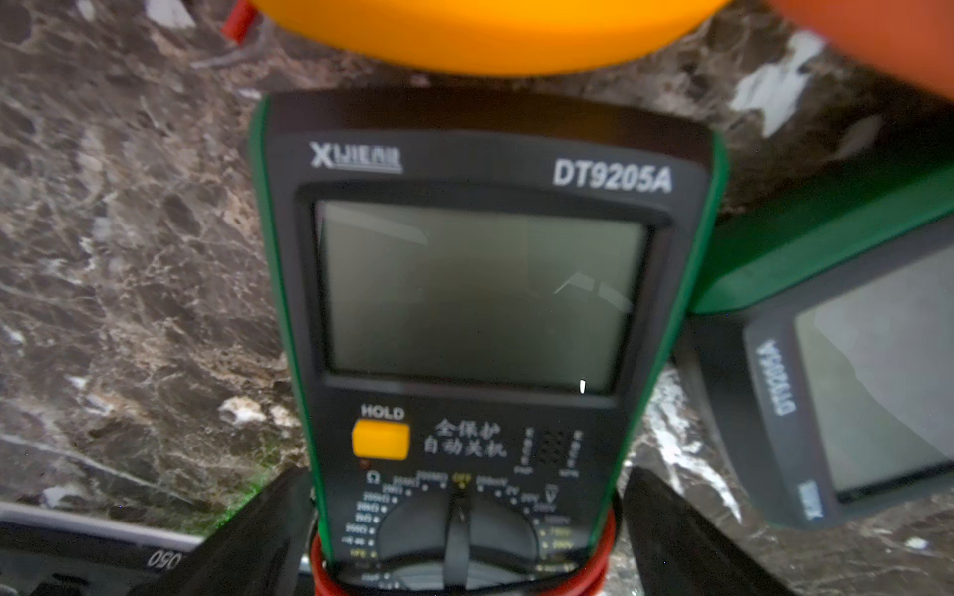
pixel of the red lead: 322,573
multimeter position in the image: 465,288
